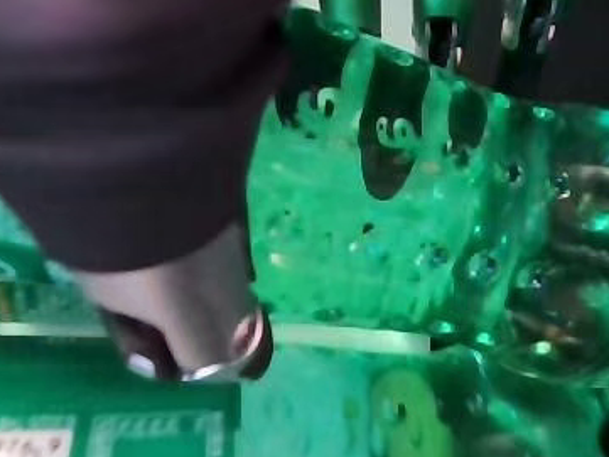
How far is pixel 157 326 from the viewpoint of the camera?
0.084 meters

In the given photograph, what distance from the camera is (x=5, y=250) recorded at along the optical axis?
0.107m

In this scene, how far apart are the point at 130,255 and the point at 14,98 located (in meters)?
0.025

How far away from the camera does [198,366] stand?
0.091m

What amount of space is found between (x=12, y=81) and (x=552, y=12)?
0.129m

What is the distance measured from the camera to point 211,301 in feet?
0.273

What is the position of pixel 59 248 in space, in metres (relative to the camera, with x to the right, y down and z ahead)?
(-0.030, 0.002, 0.070)

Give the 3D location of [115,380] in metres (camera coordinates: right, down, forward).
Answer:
(-0.038, 0.031, 0.114)

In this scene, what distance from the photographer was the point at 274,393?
12.2 cm

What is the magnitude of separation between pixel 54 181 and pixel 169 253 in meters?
0.018

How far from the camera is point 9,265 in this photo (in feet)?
0.362

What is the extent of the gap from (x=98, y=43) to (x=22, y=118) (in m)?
0.013

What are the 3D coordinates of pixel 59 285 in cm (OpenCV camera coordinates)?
(-5.0, 1.2, 11.6)

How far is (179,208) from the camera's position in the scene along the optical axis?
0.222 ft

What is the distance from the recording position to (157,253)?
7.2 centimetres

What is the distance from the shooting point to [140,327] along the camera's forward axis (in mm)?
84
